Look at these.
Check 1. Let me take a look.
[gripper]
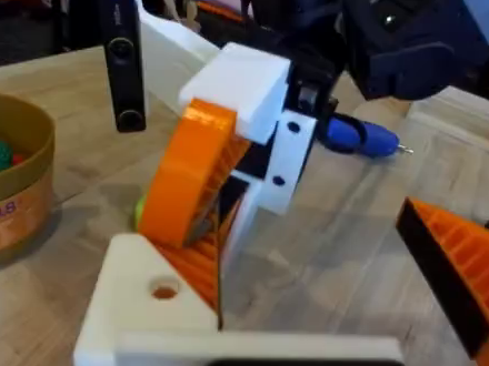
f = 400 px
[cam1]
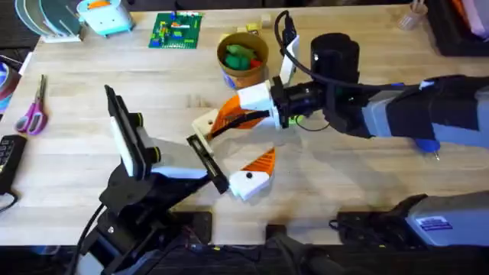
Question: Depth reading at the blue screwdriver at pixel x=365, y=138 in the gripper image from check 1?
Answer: 0.608m.

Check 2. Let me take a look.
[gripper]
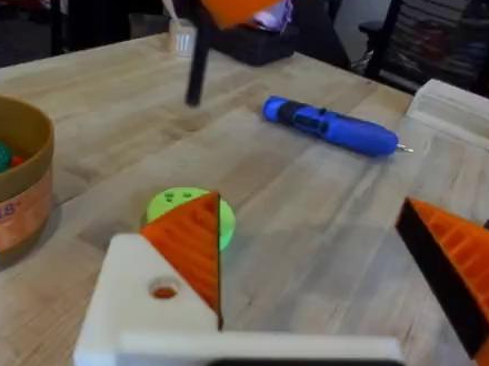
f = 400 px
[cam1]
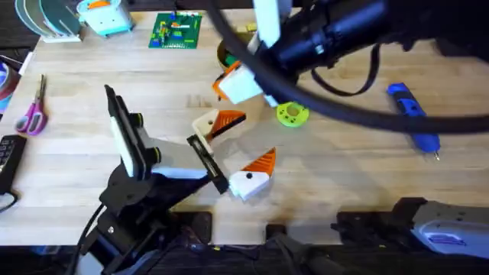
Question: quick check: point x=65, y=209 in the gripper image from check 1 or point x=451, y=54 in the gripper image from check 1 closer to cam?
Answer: Point x=451, y=54 in the gripper image from check 1.

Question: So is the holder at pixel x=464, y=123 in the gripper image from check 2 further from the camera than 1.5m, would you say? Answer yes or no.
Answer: No.

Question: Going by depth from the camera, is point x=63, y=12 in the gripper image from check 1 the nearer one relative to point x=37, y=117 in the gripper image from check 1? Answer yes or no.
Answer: No.

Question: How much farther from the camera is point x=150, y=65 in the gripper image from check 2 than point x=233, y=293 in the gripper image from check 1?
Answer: 0.393m.

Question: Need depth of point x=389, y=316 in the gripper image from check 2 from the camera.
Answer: 0.381m.

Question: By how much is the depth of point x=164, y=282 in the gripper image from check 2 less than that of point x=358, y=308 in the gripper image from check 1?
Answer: 0.277m.

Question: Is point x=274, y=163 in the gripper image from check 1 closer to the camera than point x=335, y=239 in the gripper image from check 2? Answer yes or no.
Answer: Yes.

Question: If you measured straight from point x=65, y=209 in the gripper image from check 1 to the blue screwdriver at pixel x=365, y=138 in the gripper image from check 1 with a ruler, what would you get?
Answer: 0.424m.

